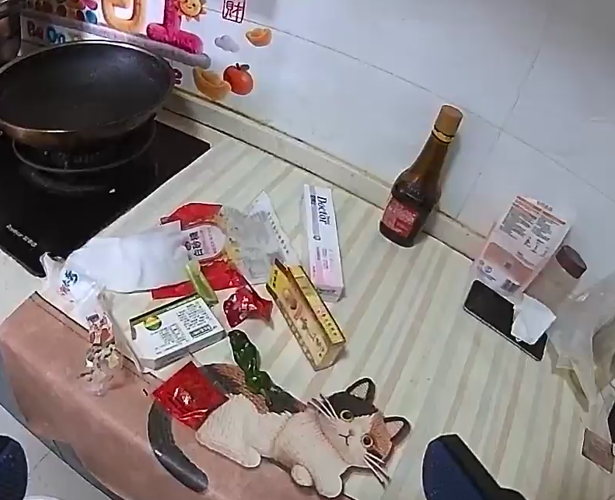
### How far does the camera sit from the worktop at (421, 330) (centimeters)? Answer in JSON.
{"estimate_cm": 65.8}

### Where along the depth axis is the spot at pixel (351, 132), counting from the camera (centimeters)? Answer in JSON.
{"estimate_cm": 78.5}

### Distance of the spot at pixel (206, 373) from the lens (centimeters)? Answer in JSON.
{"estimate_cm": 53.0}

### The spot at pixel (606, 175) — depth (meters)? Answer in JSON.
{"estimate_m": 0.601}

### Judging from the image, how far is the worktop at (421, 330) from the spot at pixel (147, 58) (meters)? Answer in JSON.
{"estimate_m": 0.634}

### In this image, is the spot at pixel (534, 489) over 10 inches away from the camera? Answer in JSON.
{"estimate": true}

